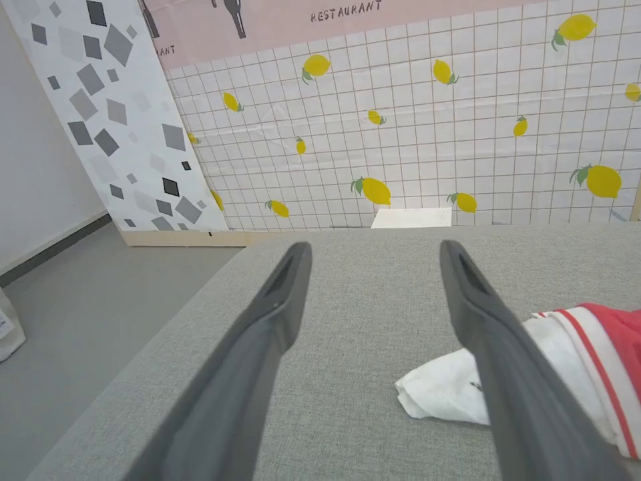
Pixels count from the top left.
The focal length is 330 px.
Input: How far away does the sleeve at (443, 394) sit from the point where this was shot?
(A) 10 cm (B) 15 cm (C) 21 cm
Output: (C)
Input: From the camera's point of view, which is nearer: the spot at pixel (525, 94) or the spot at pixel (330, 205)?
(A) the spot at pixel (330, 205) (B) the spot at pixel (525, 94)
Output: (B)
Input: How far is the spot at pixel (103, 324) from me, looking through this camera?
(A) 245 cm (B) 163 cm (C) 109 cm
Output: (C)
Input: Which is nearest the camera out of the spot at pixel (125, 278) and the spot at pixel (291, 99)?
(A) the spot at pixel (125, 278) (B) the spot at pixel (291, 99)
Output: (B)
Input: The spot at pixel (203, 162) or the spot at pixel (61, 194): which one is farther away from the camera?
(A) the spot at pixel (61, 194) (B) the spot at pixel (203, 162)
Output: (A)
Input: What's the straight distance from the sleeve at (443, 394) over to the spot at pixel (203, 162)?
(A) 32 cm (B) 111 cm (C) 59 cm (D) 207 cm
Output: (B)
